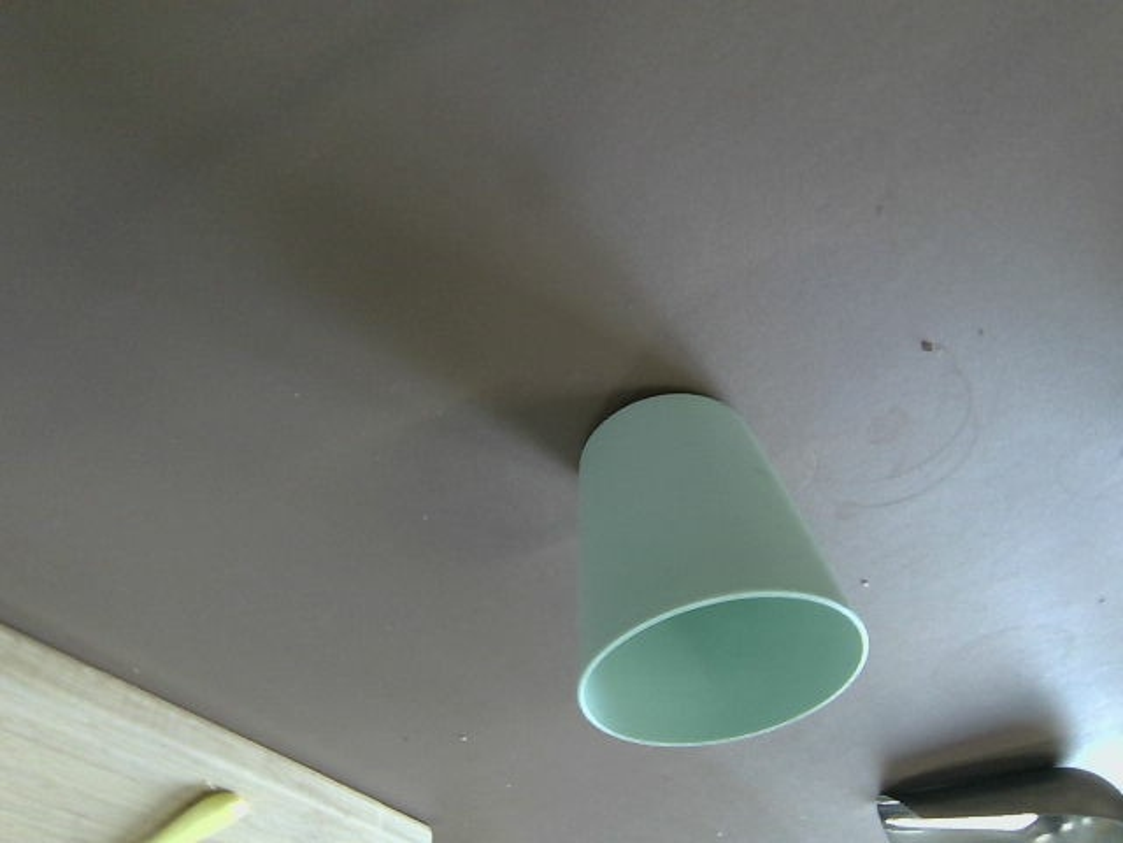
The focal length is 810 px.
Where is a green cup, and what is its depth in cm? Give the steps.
Position in the image: (720, 631)
Opposite edges: (723, 404), (723, 740)
Apparent size = 740 - 404 = 336 px
True size ~ 9.9 cm
Depth = focal length * true size / apparent size = 810 * 9.9 / 336 = 23.9 cm
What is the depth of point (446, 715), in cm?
38.1
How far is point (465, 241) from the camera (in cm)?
20.9
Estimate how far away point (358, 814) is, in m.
0.420
